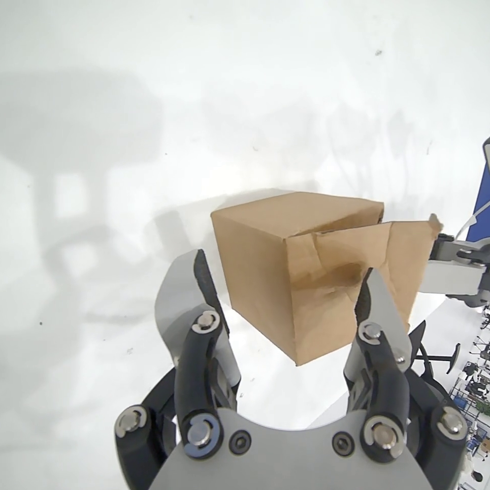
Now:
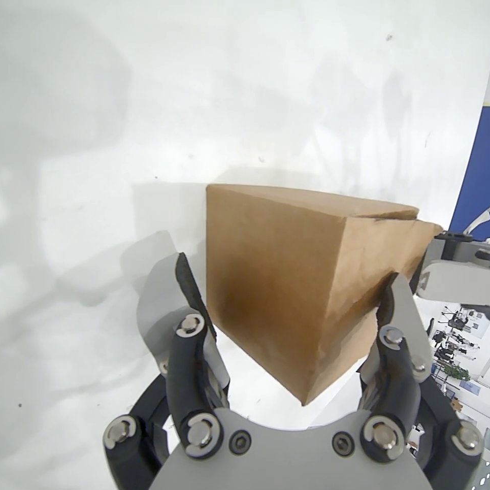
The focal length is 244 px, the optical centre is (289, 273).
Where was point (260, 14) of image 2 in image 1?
[256, 38]
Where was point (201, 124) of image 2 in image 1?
[206, 120]
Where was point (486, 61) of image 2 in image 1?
out of view
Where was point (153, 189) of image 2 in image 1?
[165, 166]
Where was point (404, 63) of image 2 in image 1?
[398, 78]
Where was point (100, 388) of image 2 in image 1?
[110, 328]
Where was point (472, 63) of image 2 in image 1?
[478, 80]
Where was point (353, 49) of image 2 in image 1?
[343, 65]
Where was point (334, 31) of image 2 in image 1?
[324, 50]
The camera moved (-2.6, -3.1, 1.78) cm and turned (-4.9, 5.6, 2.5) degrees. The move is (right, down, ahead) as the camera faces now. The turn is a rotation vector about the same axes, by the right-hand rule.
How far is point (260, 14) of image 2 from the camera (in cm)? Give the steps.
Same point in image 1: (256, 38)
Lens distortion: too large to triangulate
Depth: about 10.6 cm
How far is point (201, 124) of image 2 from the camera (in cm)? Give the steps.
Same point in image 1: (206, 120)
Lens distortion: too large to triangulate
Depth: about 10.7 cm
